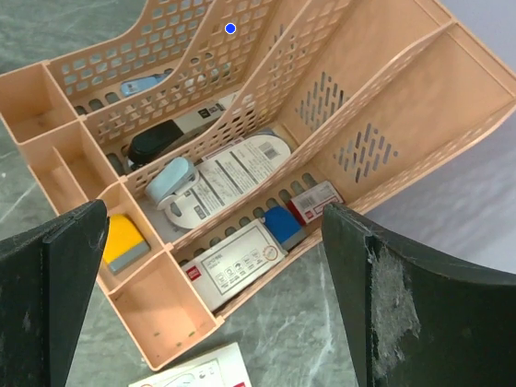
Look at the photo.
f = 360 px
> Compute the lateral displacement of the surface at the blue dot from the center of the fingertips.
Right: 0.005 meters.
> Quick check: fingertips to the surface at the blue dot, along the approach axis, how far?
0.292 meters.
